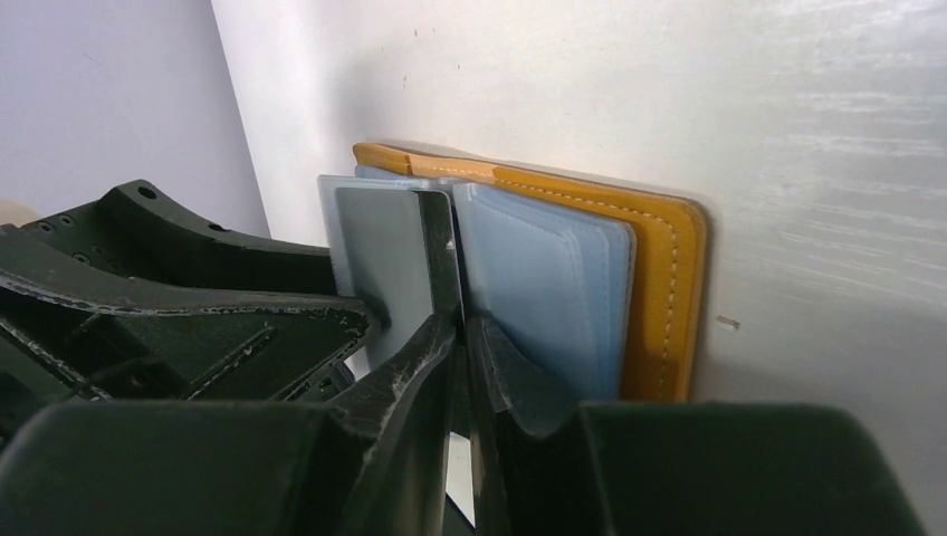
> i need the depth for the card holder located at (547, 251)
10.7 cm.
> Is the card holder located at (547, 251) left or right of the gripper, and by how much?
Right 2.0 cm.
